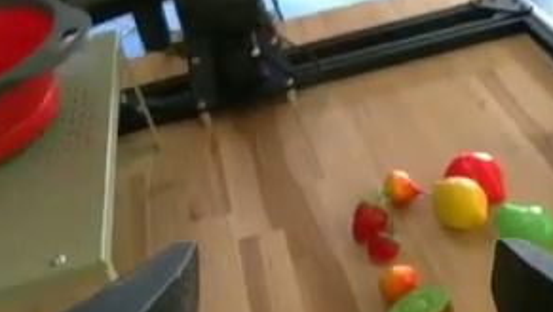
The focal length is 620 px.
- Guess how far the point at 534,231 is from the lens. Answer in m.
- 0.510 meters.
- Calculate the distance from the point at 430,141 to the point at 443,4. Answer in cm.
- 28.0 centimeters.
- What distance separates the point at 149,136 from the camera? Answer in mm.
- 746 millimeters.
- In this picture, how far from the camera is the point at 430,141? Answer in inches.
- 25.4 inches.
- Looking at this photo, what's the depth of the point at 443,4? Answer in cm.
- 83.6 centimeters.
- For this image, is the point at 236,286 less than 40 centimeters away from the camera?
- No.
